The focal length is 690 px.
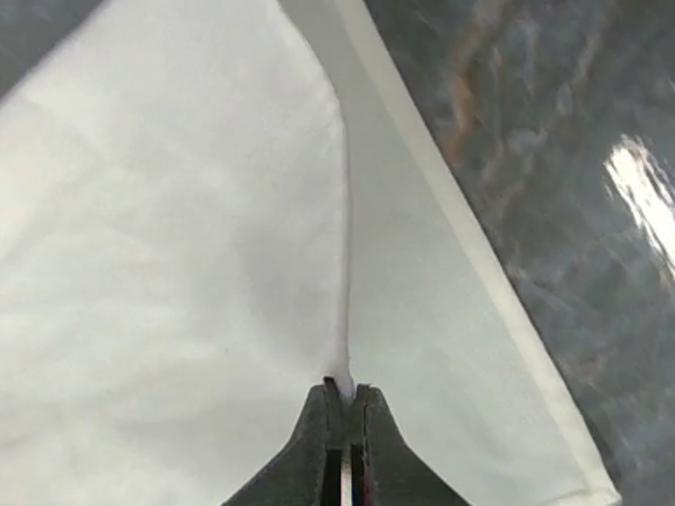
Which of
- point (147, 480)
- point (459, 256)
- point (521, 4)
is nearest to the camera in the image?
point (521, 4)

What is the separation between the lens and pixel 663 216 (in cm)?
23.5

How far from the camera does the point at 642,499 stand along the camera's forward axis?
25.7 centimetres

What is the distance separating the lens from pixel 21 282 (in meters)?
0.307

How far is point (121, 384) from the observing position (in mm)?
294

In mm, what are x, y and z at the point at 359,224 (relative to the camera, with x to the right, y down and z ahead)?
(9, -11, 269)

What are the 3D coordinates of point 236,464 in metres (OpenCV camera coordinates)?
(-0.041, 0.087, 0.277)

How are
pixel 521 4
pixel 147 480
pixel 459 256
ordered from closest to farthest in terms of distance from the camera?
pixel 521 4 → pixel 459 256 → pixel 147 480

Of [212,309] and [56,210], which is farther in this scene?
[56,210]

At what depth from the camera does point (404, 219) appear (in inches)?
10.39

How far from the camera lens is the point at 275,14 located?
0.260 m

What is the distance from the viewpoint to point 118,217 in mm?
287

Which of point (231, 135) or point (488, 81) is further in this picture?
point (231, 135)

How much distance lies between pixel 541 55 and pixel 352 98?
6.9cm

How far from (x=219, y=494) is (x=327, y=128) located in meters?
0.159

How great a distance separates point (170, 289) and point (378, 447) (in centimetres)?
19.4

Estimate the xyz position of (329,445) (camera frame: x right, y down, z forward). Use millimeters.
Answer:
(-1, 30, 105)

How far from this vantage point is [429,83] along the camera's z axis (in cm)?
25.1

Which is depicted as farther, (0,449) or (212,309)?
(0,449)

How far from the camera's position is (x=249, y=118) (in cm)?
26.5

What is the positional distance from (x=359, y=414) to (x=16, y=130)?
24.7 cm

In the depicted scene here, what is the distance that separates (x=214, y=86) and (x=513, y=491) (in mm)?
201

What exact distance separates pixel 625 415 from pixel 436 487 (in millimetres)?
194
